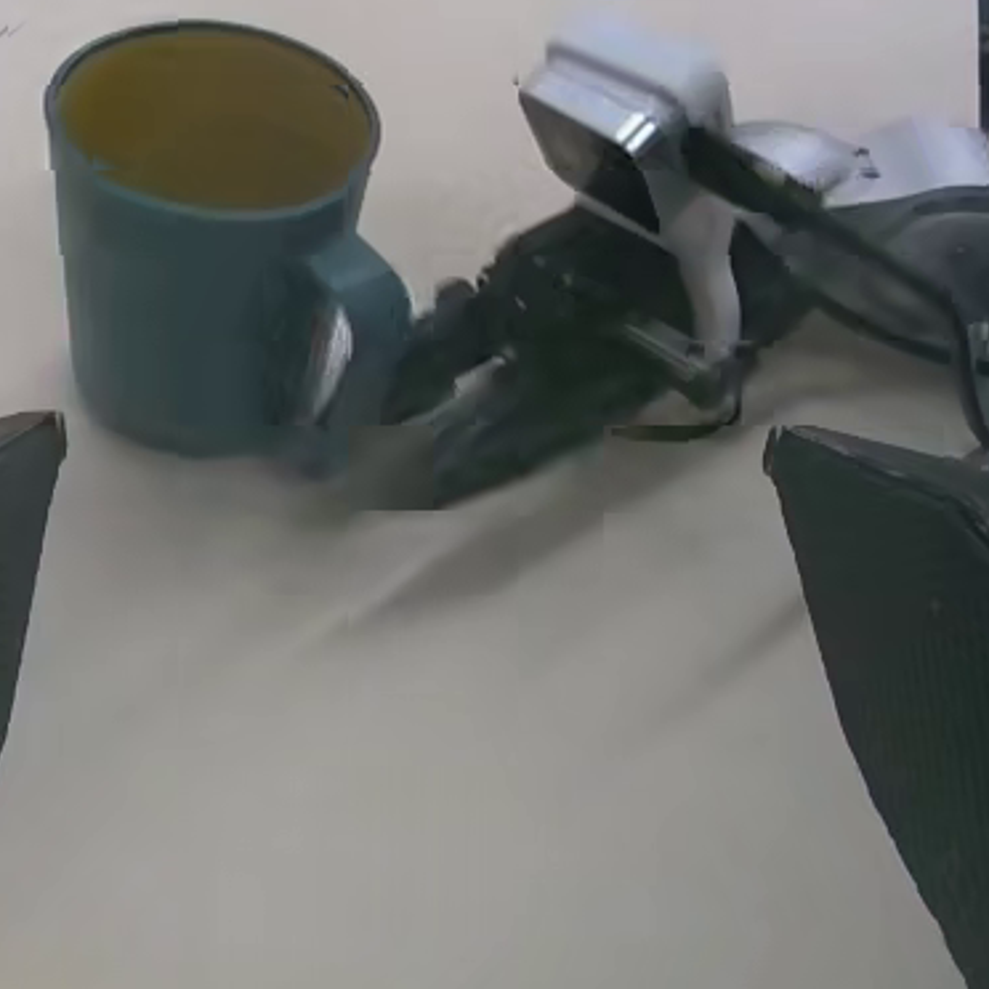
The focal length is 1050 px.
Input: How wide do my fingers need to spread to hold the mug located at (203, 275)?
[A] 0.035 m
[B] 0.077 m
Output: [B] 0.077 m
